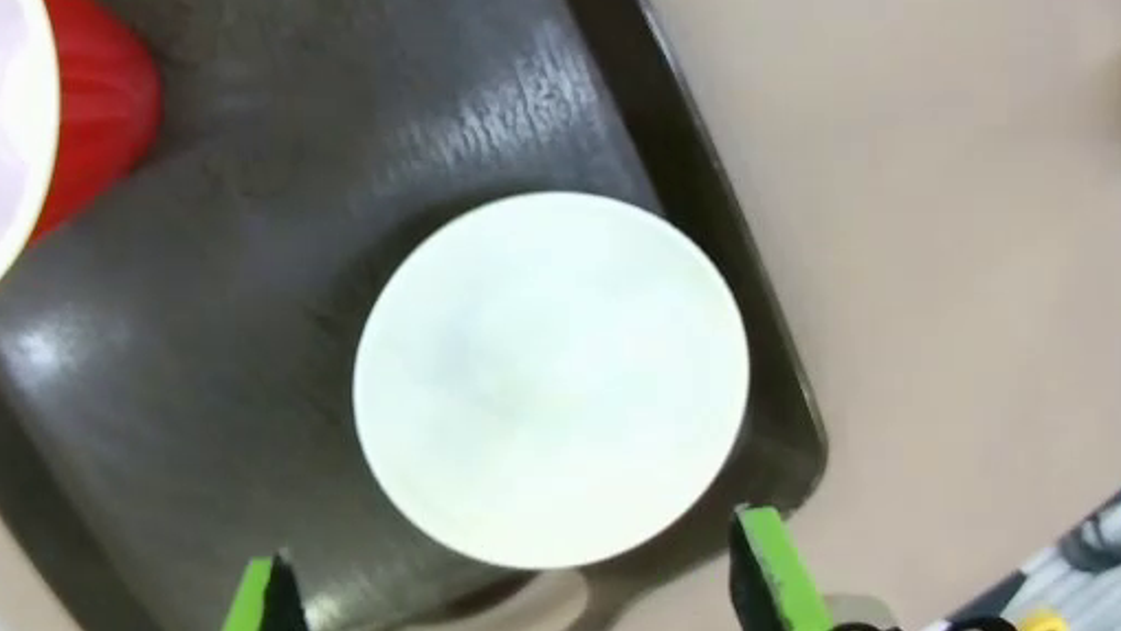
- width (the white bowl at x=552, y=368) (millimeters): 110
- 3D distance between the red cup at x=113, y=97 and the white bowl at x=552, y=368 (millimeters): 140
